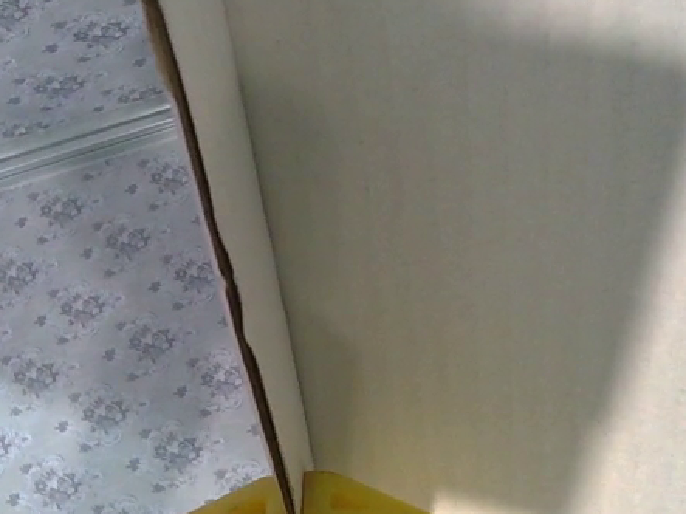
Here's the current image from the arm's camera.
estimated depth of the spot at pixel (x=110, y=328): 63 centimeters
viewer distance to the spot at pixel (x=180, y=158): 67 centimeters
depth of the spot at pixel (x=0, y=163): 65 centimeters
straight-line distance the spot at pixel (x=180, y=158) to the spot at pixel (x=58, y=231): 16 centimeters
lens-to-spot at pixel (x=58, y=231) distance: 65 centimeters
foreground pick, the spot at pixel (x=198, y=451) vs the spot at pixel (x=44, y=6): the spot at pixel (x=44, y=6)
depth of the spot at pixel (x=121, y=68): 59 centimeters
